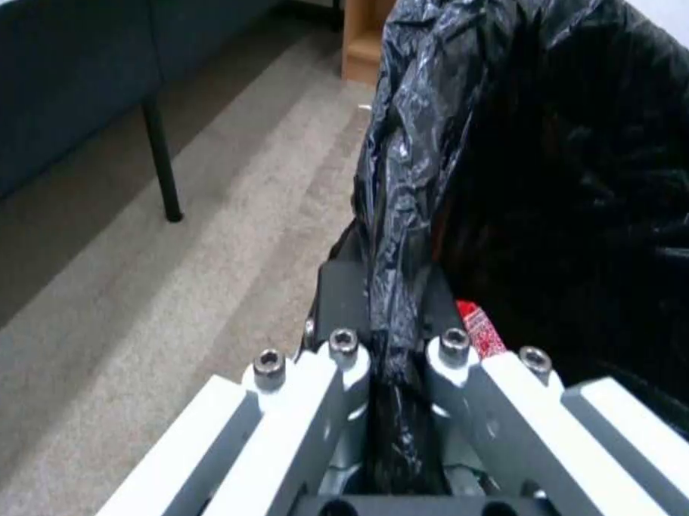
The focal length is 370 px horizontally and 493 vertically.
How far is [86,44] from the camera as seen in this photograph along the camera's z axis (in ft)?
1.36

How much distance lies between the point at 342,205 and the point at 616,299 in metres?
0.54

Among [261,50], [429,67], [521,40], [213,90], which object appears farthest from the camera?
[261,50]

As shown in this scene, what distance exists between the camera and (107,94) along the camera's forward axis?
1.497 ft

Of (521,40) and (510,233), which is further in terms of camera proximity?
(510,233)

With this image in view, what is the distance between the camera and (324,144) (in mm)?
861

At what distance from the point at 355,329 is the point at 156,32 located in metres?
0.55

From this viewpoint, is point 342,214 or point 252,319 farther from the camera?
point 342,214

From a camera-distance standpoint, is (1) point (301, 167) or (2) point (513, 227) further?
(1) point (301, 167)

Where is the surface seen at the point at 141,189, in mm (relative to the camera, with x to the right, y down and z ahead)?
(-400, -102, 724)

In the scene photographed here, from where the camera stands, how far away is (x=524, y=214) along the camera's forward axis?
0.705ft

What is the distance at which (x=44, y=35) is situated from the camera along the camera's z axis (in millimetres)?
369

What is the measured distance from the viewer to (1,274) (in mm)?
568

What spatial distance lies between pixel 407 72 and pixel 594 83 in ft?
0.33

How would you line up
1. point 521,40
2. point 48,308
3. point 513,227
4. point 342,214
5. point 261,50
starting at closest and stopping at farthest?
1. point 521,40
2. point 513,227
3. point 48,308
4. point 342,214
5. point 261,50

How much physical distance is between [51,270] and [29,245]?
7.5 cm

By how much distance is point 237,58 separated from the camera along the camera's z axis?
1141 mm

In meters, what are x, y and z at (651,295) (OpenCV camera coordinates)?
(0.173, 0.016, 0.209)

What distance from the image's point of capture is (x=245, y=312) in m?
0.56

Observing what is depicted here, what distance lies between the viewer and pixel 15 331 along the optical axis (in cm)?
50.8

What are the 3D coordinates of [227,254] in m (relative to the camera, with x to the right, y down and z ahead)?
(-0.199, -0.005, 0.628)

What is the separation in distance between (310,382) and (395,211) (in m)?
0.05

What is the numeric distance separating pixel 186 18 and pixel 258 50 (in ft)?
2.21
